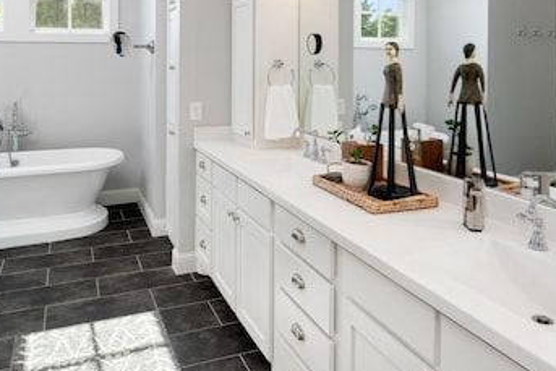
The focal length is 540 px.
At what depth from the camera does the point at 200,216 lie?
3.41 m

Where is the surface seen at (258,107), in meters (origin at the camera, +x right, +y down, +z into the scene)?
(-0.12, -0.47, 3.20)

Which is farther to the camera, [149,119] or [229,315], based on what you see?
[149,119]

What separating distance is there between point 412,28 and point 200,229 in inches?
75.8

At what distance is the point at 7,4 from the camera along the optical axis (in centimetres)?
471

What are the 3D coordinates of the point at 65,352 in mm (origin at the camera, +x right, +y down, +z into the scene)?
(-1006, 783, 2670)

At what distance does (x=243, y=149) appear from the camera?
3.20 meters

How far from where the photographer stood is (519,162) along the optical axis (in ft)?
5.57

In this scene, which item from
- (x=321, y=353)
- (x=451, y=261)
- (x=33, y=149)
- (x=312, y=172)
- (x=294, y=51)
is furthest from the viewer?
(x=33, y=149)

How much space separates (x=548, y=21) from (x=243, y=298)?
1775mm

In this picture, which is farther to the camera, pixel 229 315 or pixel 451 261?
pixel 229 315

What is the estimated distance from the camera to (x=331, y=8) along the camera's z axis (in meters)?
2.78

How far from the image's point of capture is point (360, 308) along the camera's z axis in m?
1.53

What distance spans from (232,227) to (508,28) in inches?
63.1

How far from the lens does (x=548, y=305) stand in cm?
138

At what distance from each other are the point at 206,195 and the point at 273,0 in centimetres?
121

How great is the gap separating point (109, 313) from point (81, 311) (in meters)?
0.16

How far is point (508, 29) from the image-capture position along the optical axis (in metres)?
1.70

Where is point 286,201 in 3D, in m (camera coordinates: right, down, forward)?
(0.03, 0.06, 2.00)

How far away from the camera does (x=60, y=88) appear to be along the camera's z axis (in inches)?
197

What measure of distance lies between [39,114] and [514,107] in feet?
14.5

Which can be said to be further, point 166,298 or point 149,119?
point 149,119

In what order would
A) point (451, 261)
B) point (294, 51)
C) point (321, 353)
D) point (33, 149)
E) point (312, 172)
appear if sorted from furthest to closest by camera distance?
1. point (33, 149)
2. point (294, 51)
3. point (312, 172)
4. point (321, 353)
5. point (451, 261)
